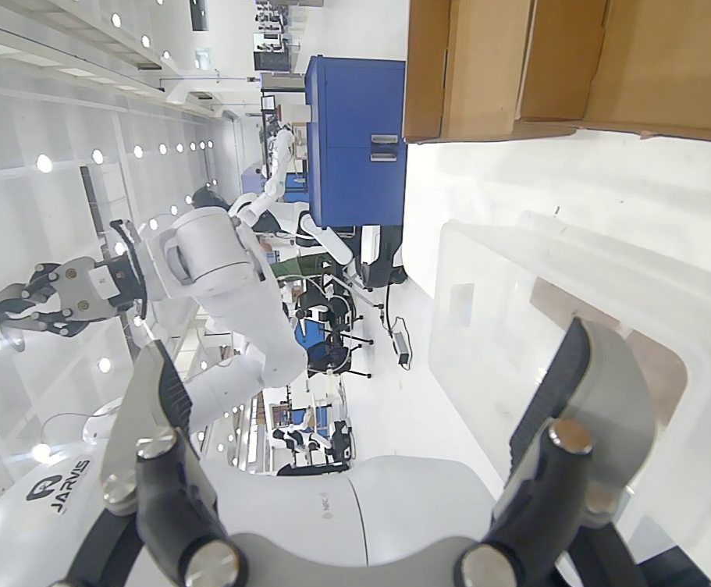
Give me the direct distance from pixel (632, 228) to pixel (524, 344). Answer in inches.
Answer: 7.0 inches.
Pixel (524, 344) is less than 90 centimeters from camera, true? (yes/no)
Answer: Yes.
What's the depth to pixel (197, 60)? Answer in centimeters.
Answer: 674.3 centimeters.
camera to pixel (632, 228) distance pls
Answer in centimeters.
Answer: 30.6 centimeters.
